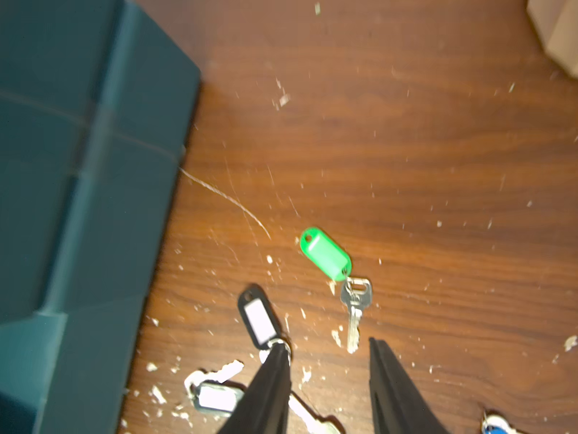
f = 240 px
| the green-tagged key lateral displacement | right: 6 millimeters |
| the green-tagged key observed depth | 201 millimeters |
